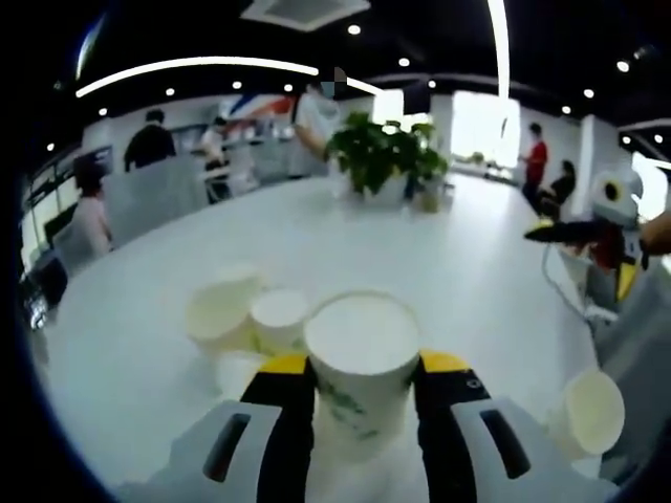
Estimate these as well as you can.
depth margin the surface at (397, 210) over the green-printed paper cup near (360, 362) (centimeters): 59
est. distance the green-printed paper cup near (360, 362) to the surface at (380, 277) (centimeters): 28
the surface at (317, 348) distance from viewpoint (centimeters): 8
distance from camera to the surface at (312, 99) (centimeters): 112
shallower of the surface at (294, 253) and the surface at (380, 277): surface at (380, 277)
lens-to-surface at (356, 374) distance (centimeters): 7
